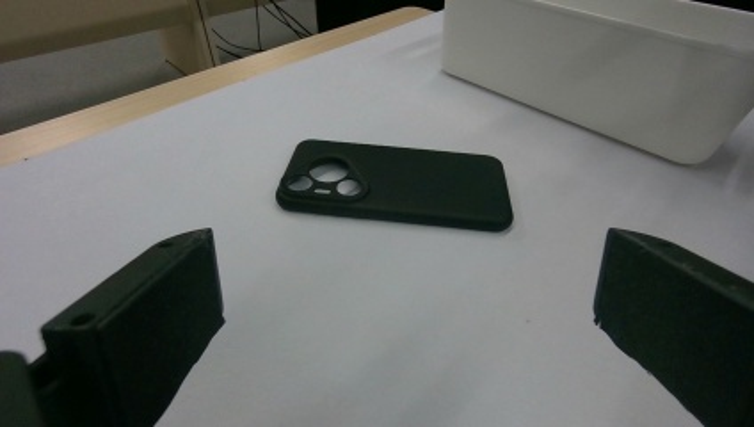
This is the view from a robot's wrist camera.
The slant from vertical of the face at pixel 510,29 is 2 degrees.
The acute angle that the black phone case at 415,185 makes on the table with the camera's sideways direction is 5 degrees.
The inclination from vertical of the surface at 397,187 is 89 degrees.
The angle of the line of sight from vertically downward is 45 degrees.
